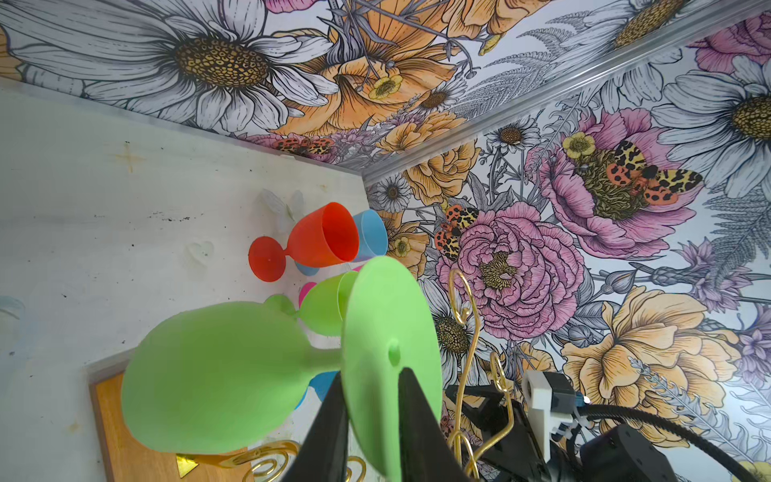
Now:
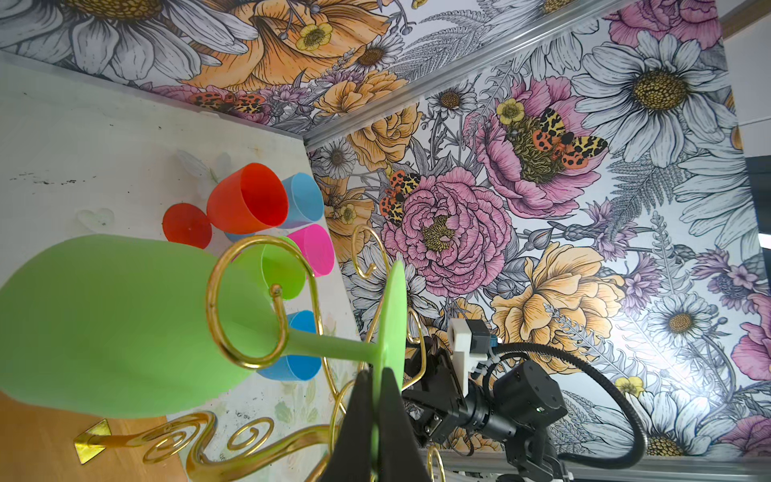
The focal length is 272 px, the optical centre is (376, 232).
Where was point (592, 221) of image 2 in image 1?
[687, 264]
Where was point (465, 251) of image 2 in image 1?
[529, 291]
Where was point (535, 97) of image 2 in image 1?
[607, 130]
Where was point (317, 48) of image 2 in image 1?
[387, 96]
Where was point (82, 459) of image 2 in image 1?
[181, 474]
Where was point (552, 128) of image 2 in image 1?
[630, 161]
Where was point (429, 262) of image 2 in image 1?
[488, 300]
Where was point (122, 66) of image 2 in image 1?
[228, 122]
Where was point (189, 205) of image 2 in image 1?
[269, 238]
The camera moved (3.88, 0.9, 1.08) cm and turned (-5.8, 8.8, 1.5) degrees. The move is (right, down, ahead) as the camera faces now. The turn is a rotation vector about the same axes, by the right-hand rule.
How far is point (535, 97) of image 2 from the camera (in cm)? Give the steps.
Same point in image 1: (607, 130)
Lens distortion: small, but non-square pixels can throw off triangulation
Depth by eye ~ 65.5 cm
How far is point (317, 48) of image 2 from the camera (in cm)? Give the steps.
Same point in image 1: (387, 96)
Lens distortion: small, but non-square pixels can throw off triangulation
Depth by eye ~ 47.0 cm
